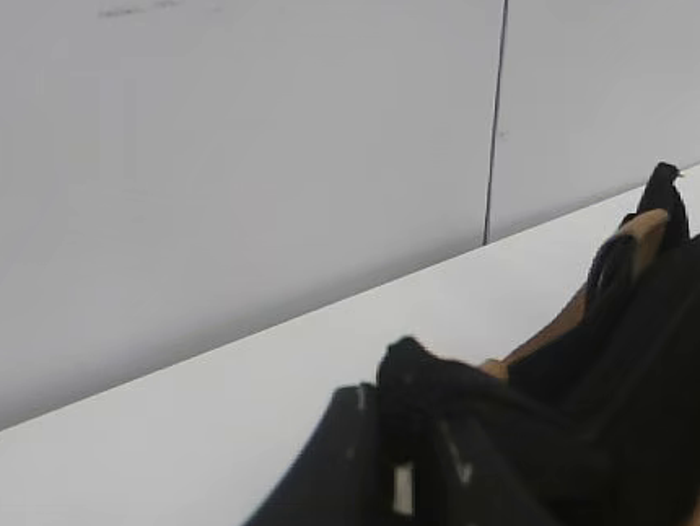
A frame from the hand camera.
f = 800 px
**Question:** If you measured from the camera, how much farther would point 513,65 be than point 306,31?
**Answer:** I'd say 4.0 inches.

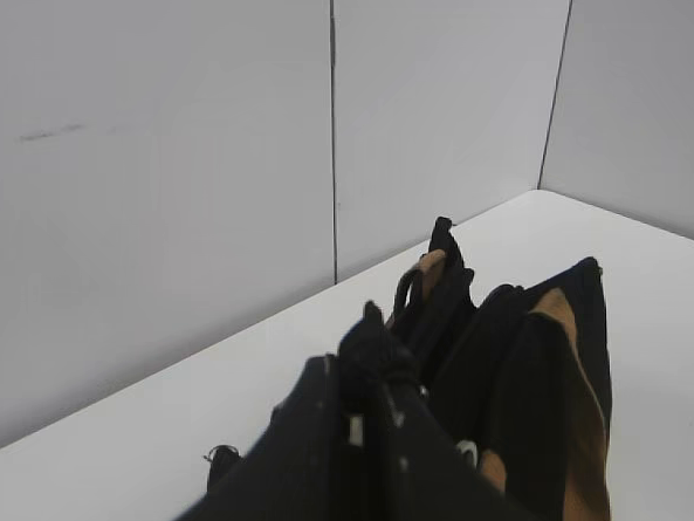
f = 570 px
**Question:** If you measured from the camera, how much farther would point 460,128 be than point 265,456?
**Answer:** I'd say 24.4 inches.

